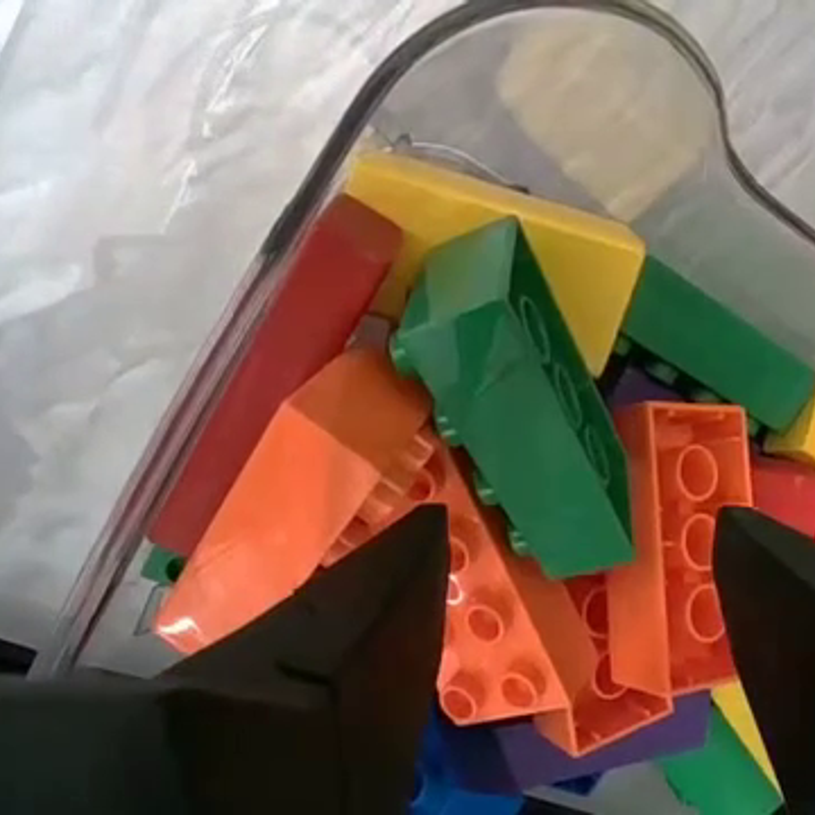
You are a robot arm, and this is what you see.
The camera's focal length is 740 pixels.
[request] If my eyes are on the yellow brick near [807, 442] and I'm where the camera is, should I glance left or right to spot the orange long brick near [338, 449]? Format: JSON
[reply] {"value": "left"}
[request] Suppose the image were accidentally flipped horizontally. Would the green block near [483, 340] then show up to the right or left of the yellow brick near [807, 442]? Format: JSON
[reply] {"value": "right"}
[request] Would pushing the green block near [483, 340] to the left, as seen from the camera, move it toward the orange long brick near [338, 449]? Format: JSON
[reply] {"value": "yes"}
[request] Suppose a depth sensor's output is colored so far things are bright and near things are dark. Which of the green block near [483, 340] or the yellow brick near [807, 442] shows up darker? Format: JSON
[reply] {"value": "the green block"}
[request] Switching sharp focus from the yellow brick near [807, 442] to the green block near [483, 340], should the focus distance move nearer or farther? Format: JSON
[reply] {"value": "nearer"}
